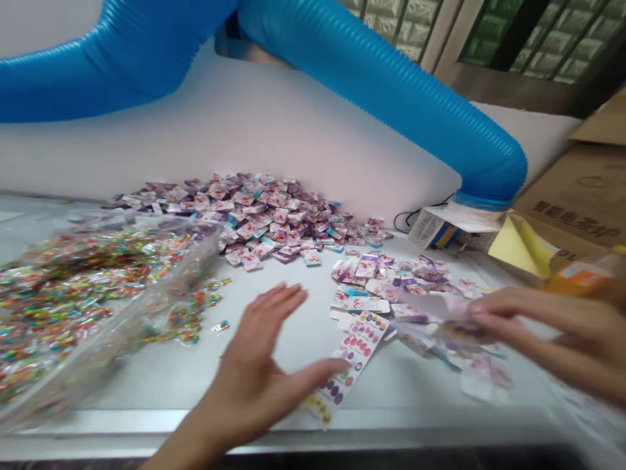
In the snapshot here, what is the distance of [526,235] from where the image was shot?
1.861ft

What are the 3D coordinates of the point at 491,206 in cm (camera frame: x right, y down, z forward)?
(51.4, -10.6, 54.8)

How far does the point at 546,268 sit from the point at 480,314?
2.145 ft

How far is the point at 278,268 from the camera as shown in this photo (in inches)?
22.50

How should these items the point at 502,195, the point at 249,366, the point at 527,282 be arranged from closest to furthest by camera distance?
the point at 249,366, the point at 502,195, the point at 527,282

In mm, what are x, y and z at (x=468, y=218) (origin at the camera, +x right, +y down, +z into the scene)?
(464, -64, 576)

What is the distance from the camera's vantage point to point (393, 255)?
0.663 m

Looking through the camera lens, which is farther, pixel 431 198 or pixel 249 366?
pixel 431 198

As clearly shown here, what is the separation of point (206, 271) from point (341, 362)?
0.435 meters

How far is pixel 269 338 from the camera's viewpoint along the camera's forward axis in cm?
17.4

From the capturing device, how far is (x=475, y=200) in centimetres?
55.5

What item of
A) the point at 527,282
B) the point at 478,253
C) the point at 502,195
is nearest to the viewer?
the point at 502,195

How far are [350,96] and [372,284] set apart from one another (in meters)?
0.575

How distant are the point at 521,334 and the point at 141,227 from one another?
29.77 inches

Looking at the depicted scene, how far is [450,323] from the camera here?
16.2 centimetres

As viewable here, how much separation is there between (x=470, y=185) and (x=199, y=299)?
2.506 feet

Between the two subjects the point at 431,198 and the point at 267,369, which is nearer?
the point at 267,369

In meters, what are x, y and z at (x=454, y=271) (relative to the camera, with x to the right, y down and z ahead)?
(0.448, 0.155, 0.611)

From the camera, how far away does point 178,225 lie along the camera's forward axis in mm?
598

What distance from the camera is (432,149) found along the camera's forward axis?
511 millimetres

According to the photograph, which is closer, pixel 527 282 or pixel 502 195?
pixel 502 195

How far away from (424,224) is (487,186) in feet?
0.872

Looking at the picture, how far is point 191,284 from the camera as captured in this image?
1.540ft
